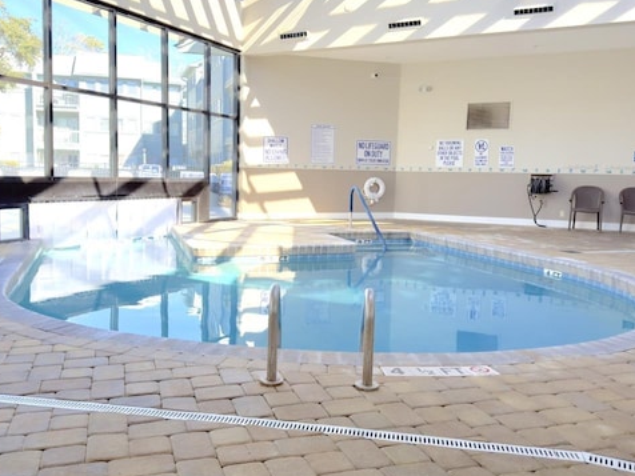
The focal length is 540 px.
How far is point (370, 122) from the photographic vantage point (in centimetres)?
1085

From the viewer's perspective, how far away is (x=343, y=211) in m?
11.0

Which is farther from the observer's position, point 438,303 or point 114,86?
point 114,86

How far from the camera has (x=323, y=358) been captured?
281 centimetres

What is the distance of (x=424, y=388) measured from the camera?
2.45 m

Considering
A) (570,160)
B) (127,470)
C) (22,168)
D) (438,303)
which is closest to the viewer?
(127,470)

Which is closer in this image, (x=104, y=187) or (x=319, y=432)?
(x=319, y=432)

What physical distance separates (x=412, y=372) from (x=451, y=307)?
2866 millimetres

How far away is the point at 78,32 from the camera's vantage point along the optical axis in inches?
281

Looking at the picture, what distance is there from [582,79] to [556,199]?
2150 mm

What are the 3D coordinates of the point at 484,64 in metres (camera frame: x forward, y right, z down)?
(10.28, 3.16, -3.28)

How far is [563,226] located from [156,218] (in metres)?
7.22

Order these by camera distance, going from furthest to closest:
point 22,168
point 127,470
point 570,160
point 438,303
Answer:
point 570,160 → point 22,168 → point 438,303 → point 127,470

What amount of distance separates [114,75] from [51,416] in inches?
261

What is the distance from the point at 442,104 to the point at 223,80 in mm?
4248

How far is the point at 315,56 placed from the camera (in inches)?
405

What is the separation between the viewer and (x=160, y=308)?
4.90 meters

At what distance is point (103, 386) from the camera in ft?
7.75

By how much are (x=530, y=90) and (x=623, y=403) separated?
874 centimetres

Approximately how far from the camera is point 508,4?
8.19 metres

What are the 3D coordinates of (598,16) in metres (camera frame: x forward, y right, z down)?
(7.72, 3.97, -3.14)

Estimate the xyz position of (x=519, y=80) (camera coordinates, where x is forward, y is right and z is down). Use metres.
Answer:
(10.04, 3.71, -2.90)

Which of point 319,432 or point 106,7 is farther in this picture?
point 106,7
